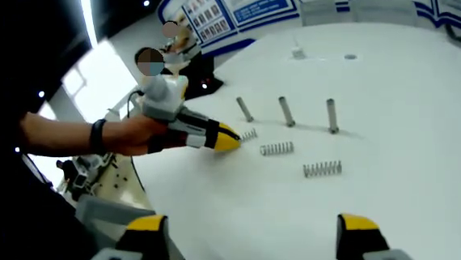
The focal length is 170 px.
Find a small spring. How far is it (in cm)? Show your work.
Location: (281, 147)
Edges: (260, 150), (292, 146)
Apparent size = √((292 − 260)² + (150 − 146)²) = 32 px
True size ≈ 5.3 cm
Depth = focal length × true size ÷ apparent size = 170 × 5.3 ÷ 32 = 28.2 cm
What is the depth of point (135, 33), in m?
2.948
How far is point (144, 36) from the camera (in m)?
3.154
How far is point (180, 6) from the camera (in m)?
2.627
